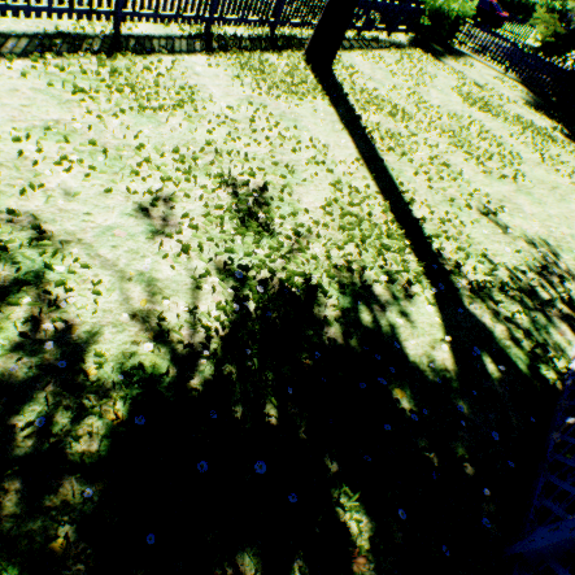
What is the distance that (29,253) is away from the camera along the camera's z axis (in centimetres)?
365

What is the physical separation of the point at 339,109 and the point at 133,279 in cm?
706

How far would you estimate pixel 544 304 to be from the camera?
266 inches

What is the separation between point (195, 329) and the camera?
3.86m

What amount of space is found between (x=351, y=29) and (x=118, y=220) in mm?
13398

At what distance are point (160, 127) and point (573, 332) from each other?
6.68 m

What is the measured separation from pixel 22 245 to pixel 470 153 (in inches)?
387

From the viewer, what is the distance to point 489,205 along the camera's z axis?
8.60m

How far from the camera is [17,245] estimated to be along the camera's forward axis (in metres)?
3.65

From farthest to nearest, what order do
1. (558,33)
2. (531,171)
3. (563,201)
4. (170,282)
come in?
(558,33) → (531,171) → (563,201) → (170,282)

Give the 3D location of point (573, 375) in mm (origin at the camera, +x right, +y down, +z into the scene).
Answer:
(3407, 1049, 5560)

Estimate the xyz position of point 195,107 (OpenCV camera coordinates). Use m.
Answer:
(-1.57, -3.05, 6.74)

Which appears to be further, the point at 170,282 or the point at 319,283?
the point at 319,283

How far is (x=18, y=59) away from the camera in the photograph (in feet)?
18.8

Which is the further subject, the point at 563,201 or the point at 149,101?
the point at 563,201

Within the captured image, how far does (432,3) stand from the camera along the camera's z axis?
1690 centimetres

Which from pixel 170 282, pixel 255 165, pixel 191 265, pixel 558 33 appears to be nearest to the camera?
pixel 170 282

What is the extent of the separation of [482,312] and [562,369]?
3.66ft

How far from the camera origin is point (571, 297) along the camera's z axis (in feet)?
23.7

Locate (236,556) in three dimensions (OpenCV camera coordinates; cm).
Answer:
(-35, 178, 284)

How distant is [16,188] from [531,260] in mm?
7697

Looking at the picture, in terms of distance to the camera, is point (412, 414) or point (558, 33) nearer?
point (412, 414)

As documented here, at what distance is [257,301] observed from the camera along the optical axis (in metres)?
4.34
